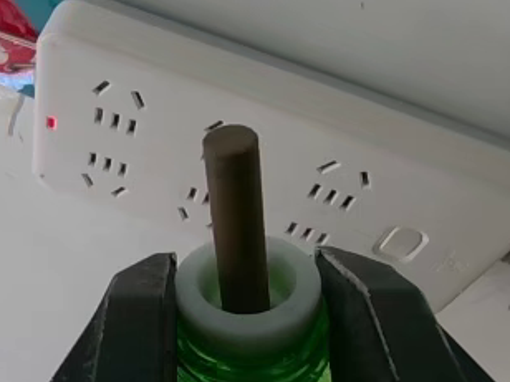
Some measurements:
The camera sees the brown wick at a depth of 0.082 m.
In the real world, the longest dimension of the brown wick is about 0.026 m.
